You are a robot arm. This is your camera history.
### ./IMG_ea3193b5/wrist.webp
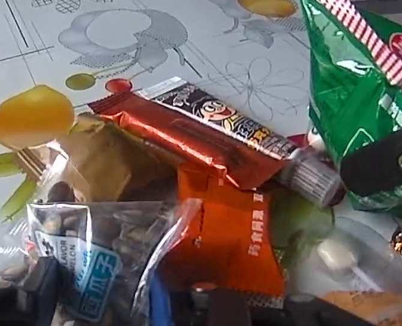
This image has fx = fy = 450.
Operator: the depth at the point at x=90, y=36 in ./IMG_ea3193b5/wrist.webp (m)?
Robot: 0.332
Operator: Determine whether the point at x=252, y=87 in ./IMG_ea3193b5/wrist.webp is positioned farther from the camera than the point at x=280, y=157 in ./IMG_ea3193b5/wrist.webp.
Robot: yes
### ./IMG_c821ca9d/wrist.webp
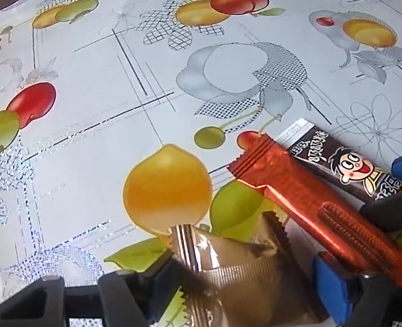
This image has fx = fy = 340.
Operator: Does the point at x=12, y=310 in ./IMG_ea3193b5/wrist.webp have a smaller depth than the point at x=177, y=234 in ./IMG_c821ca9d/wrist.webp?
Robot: yes
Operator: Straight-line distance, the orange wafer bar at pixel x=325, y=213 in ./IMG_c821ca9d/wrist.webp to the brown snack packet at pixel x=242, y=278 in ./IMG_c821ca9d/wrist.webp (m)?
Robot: 0.063
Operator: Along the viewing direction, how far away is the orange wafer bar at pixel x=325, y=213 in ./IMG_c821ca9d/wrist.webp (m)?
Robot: 0.163
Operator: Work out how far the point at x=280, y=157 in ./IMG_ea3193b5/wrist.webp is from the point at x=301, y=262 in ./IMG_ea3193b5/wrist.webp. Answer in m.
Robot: 0.055
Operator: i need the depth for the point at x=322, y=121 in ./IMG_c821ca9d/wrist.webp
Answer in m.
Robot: 0.220
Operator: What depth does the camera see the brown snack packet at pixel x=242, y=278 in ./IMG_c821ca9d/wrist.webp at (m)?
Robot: 0.125
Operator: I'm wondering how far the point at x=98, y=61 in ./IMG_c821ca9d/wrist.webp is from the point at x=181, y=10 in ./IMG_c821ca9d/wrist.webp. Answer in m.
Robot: 0.106
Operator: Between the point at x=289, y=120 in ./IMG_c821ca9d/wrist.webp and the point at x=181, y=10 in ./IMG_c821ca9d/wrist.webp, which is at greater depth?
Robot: point at x=181, y=10 in ./IMG_c821ca9d/wrist.webp
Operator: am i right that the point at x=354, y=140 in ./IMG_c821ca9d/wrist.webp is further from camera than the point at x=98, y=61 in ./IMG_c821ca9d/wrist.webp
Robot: no
